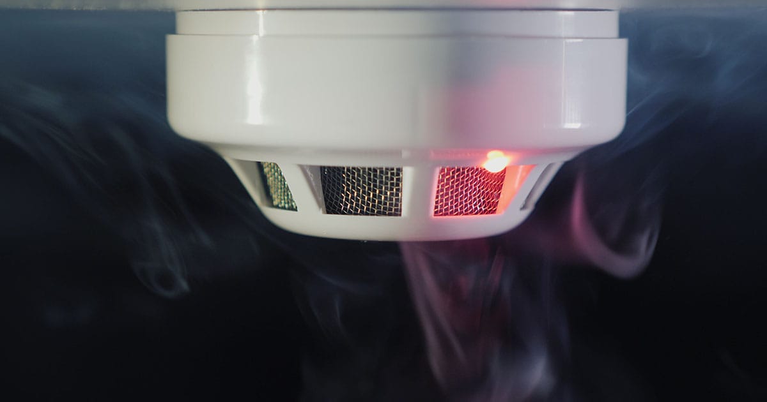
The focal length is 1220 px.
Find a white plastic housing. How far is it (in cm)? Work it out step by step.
Position in the image: (397, 102)
Opposite edges: (170, 102), (624, 102)
Apparent size = 624 - 170 = 454 px
Actual size ≈ 9.4 cm
Depth = focal length × actual size / apparent size = 1220 × 9.4 / 454 = 25.3 cm
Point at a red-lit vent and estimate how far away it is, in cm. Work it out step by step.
Position in the image: (468, 191)
Opposite edges: (434, 198), (502, 185)
Apparent size = √((502 - 434)² + (198 - 185)²) = 69 px
Actual size ≈ 1.6 cm
Depth = focal length × actual size / apparent size = 1220 × 1.6 / 69 = 28.3 cm
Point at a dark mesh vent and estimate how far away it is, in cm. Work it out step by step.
Position in the image: (362, 191)
Opposite edges: (322, 187), (401, 194)
Apparent size = √((401 - 322)² + (194 - 187)²) = 79 px
Actual size ≈ 1.8 cm
Depth = focal length × actual size / apparent size = 1220 × 1.8 / 79 = 27.8 cm
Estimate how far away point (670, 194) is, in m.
0.355
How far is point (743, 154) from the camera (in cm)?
35.1
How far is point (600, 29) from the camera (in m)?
0.266
